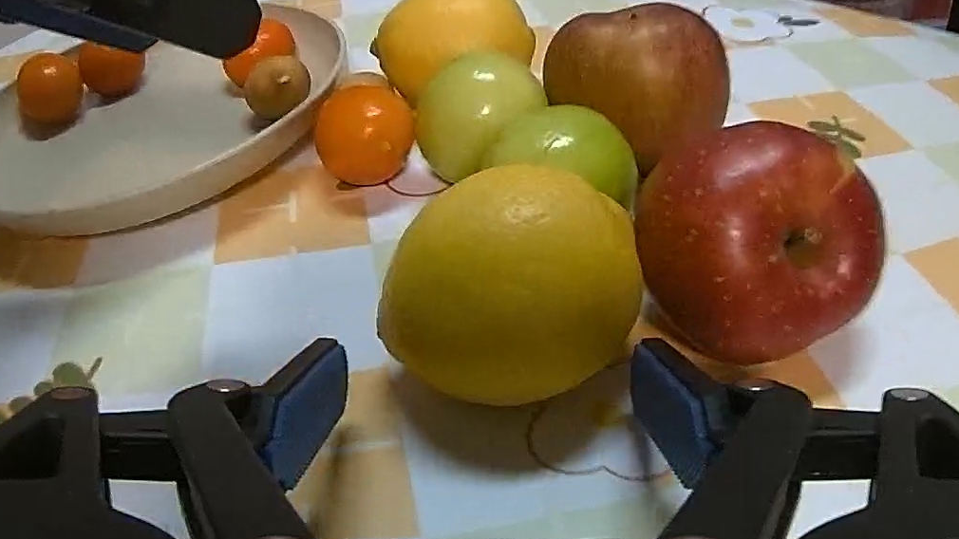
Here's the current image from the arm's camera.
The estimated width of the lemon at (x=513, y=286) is 5 centimetres.
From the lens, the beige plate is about 28 centimetres away.
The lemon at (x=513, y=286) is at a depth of 12 centimetres.
